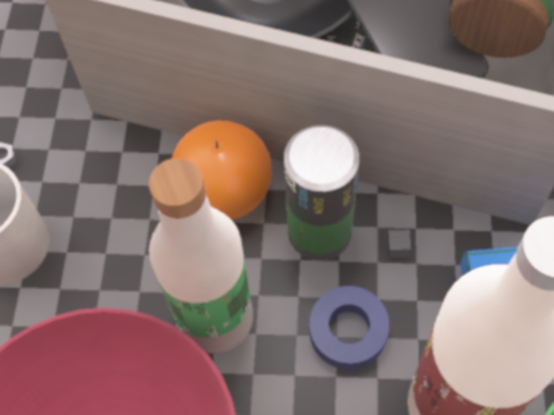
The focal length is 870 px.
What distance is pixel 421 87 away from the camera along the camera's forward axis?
598 mm

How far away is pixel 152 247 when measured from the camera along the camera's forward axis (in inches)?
22.26

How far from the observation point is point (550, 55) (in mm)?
795

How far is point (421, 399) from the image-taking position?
596mm

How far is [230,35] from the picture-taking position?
24.20 inches

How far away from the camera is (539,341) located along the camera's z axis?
451 millimetres

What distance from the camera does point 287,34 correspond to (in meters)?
0.609

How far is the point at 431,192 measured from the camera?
72.7cm
